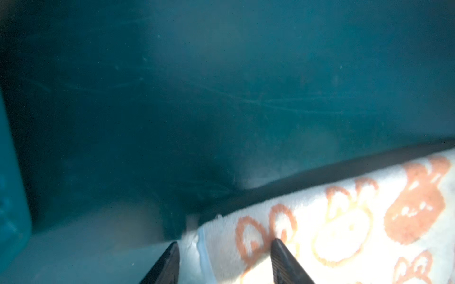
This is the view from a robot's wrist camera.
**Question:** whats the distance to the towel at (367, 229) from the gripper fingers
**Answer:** roughly 9.9 cm

